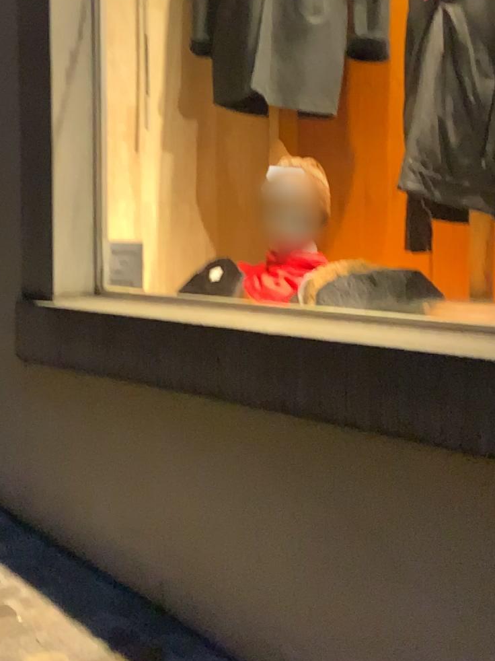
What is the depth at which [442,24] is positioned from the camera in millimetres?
2395

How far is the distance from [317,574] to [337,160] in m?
1.50

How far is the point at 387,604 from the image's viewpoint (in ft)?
7.19

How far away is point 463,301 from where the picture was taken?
2.84 metres

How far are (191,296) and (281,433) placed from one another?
0.63 meters

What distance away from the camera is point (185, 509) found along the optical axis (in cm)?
267

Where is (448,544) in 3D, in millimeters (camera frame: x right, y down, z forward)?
(373, 396, 2022)

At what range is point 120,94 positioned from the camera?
10.4 feet

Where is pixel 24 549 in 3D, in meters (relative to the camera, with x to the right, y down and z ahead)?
(-0.64, 0.62, 3.08)

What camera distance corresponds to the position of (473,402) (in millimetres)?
1937

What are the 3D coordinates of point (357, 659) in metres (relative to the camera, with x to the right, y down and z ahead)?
(0.23, 0.68, 2.25)

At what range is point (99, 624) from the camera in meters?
2.68

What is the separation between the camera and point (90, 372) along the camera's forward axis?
2884mm

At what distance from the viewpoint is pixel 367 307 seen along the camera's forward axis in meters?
2.38
